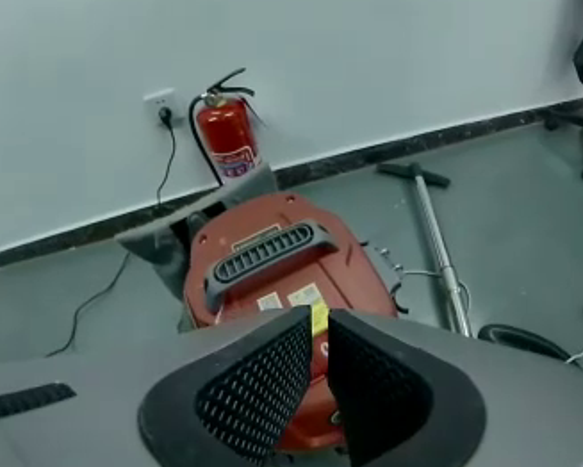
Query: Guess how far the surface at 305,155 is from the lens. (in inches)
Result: 34.5
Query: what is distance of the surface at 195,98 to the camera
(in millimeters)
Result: 605
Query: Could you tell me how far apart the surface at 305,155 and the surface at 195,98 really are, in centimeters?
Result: 40.7
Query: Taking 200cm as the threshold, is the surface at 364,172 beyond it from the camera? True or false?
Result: false
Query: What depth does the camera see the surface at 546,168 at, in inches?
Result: 31.7
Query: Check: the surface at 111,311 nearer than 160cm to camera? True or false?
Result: true
